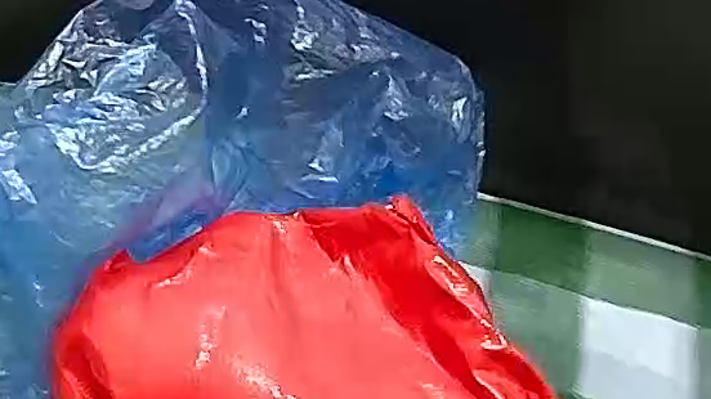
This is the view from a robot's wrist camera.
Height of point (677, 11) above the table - 6.8cm.
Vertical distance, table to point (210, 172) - 5.9cm.
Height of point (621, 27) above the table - 5.9cm.
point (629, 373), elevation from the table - 0.0cm.
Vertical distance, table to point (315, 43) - 7.3cm.
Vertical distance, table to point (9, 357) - 4.0cm.
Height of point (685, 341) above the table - 0.0cm.
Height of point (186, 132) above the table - 6.3cm.
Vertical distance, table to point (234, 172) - 5.8cm.
